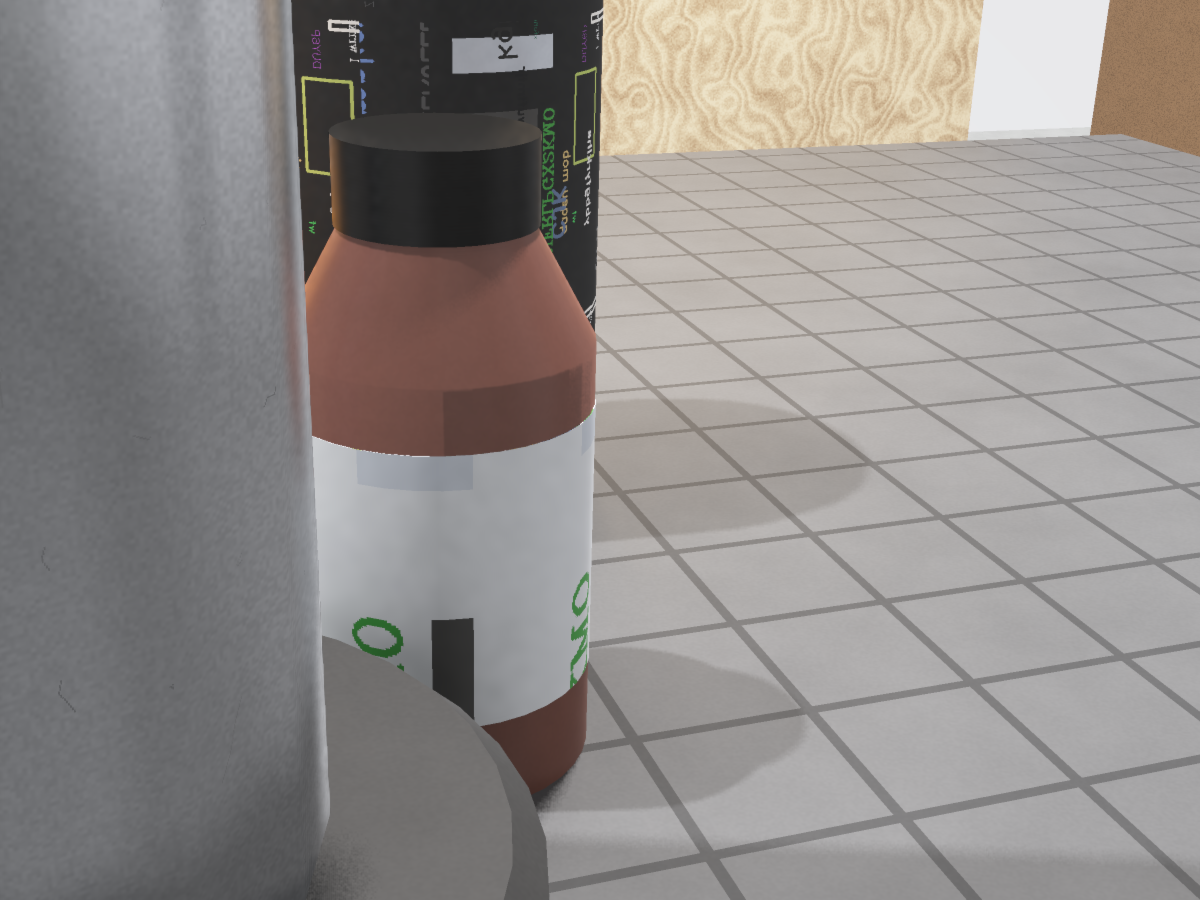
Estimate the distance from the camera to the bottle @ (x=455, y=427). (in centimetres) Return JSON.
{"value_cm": 20.7}
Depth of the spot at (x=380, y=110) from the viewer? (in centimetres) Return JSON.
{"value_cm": 27.7}
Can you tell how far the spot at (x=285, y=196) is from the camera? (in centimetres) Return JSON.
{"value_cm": 13.8}
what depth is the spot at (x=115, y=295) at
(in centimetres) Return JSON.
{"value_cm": 11.7}
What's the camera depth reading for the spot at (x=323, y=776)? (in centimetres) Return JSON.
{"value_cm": 16.6}
